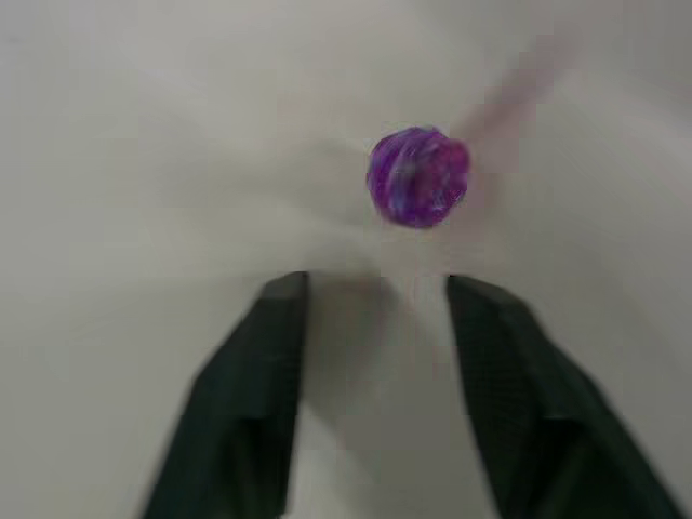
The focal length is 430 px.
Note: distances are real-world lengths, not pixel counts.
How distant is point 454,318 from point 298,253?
4.2cm

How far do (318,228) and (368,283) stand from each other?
0.019 metres

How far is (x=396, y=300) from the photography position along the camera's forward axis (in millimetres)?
109

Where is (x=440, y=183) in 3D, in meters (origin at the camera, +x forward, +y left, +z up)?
(0.093, -0.022, 0.017)

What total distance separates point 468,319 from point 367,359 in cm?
2.7

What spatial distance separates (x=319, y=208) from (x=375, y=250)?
1.8 centimetres

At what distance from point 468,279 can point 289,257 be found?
0.044 metres

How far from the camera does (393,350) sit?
105 mm

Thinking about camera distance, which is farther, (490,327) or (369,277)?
(369,277)

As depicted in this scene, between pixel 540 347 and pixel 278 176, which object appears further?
pixel 278 176

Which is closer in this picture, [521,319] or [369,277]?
[521,319]

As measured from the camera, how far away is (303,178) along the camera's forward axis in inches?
4.47

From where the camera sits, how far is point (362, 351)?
0.104 metres

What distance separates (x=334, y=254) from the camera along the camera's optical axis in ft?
0.362

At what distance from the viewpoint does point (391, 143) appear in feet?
0.314

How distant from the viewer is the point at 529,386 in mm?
64

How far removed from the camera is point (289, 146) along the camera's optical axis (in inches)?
4.55

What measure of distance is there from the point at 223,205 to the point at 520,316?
75mm

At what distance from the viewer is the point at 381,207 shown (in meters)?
0.096

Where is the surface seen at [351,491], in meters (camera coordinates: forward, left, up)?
(0.090, -0.002, -0.049)

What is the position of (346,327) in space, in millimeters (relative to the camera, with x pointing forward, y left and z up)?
(105, -1, -17)
